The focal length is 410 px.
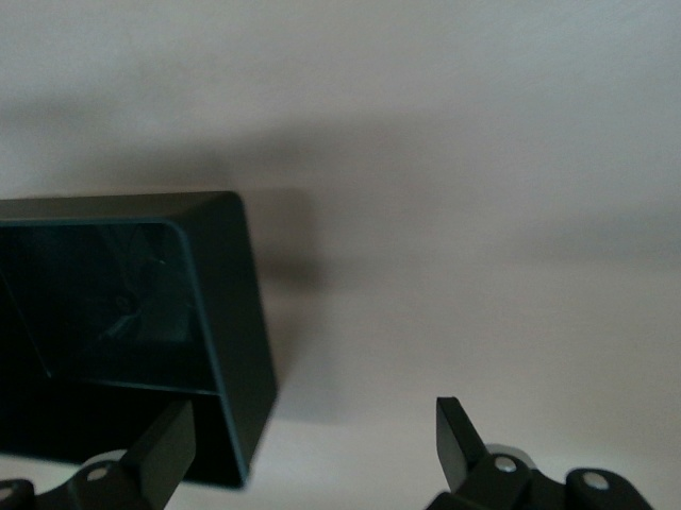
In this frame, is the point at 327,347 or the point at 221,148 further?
the point at 327,347

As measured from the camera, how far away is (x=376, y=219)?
0.328 m

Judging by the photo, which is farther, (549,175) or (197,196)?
(197,196)

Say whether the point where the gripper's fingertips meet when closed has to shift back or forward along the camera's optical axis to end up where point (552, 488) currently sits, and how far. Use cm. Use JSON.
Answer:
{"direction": "back", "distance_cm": 6.2}

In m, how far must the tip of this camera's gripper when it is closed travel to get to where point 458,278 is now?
0.203

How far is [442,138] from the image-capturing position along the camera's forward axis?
29.3cm

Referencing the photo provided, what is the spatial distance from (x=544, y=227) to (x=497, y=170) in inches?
2.20

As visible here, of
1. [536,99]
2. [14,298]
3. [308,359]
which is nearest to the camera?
[536,99]

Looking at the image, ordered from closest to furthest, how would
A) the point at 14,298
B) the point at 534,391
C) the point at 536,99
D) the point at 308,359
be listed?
the point at 536,99 < the point at 534,391 < the point at 308,359 < the point at 14,298

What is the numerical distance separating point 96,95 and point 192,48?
10.1 centimetres

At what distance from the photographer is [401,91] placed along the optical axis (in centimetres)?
28.6

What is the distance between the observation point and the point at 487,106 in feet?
0.909

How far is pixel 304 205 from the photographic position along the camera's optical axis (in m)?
0.338

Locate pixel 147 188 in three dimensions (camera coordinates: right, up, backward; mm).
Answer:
(-175, 61, -366)

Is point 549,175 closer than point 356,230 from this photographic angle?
Yes

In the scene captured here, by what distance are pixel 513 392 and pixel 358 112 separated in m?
0.274

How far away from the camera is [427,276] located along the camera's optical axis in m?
0.338

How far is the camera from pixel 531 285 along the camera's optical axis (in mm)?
320

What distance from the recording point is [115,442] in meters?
0.371

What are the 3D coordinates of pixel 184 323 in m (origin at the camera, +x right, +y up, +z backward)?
(-0.154, -0.065, -0.398)

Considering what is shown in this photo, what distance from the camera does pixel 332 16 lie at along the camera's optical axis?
0.910 ft

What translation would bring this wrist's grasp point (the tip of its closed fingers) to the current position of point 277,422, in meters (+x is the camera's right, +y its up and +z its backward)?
(-0.061, -0.122, -0.285)

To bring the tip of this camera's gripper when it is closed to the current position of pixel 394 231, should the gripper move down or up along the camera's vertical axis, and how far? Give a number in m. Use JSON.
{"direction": "up", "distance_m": 0.080}

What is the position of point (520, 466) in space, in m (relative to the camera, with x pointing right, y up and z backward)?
(0.044, -0.053, -0.102)

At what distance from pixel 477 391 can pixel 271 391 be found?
0.194 metres

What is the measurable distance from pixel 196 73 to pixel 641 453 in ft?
1.604

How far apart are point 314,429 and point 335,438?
0.024 m
